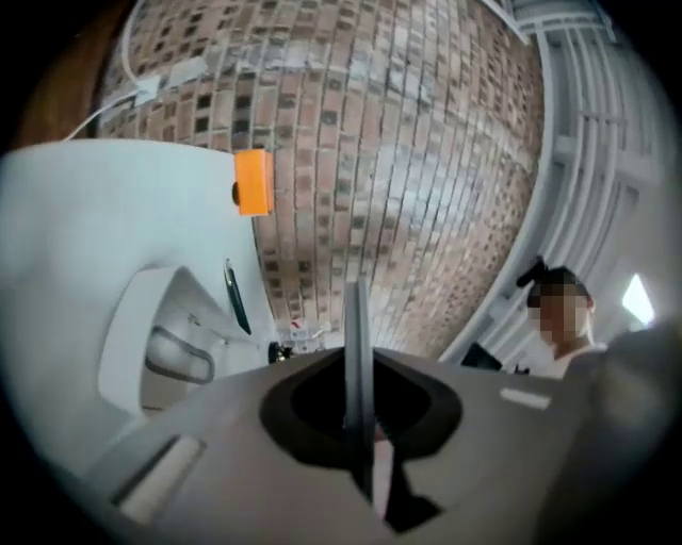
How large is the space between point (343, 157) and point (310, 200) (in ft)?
0.537

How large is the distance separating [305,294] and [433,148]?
0.737 metres

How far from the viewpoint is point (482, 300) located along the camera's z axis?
1.170 m

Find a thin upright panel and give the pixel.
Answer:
[356, 318]

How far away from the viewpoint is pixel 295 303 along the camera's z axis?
65.7cm

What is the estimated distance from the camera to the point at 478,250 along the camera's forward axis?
78.6 centimetres

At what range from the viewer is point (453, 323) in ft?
3.979

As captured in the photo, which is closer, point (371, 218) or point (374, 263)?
point (371, 218)

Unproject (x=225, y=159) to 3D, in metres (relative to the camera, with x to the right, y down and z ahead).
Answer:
(-0.244, -0.223, 0.235)

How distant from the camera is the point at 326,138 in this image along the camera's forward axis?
0.374 meters

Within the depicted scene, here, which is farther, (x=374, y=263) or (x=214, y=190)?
(x=374, y=263)

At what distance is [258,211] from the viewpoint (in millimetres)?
354

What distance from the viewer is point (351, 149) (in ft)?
1.327

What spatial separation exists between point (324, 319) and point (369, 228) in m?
0.477

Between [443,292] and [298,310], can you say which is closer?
[298,310]

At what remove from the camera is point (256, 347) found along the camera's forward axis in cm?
39.9

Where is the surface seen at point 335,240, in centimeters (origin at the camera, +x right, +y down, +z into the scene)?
(-4.3, -10.6, 54.9)

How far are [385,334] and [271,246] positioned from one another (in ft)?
2.795
